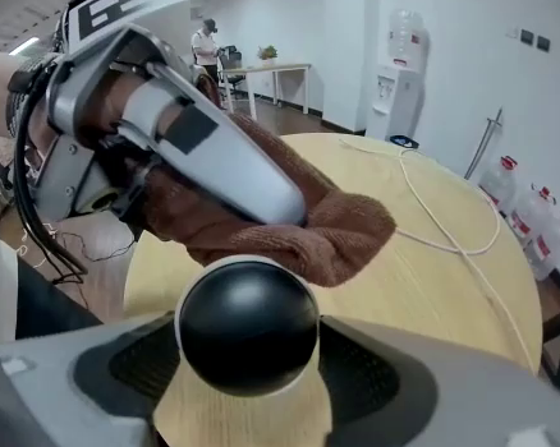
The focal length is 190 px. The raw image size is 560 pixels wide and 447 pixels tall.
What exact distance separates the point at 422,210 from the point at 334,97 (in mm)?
2165

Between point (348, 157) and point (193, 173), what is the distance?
1.111 feet

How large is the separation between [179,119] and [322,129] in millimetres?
2334

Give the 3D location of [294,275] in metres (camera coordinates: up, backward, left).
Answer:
(-0.022, -0.082, -0.007)

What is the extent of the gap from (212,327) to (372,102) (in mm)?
1993

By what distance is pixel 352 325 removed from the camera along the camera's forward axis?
7.4 centimetres

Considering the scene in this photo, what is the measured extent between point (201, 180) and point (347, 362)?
0.100m

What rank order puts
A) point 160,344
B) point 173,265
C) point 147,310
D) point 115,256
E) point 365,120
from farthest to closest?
point 365,120 → point 115,256 → point 173,265 → point 147,310 → point 160,344

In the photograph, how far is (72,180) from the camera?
7.6cm

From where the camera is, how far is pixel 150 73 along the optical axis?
2.87 inches

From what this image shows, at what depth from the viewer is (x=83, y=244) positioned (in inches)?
43.38

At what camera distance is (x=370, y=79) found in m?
1.533

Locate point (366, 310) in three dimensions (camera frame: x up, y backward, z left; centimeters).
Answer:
(-8.0, -16.6, -8.1)

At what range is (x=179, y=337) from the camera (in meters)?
0.067

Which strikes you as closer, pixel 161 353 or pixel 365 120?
pixel 161 353

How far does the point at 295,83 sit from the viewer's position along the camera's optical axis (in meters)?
2.362

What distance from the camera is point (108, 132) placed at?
80 millimetres

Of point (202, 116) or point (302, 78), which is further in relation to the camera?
point (302, 78)

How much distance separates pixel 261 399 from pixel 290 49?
313.3 cm

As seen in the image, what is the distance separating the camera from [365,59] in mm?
1384

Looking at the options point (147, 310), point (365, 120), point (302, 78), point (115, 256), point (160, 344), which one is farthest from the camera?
point (302, 78)

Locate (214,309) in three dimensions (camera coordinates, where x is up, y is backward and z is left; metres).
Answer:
(-0.034, -0.067, 0.025)
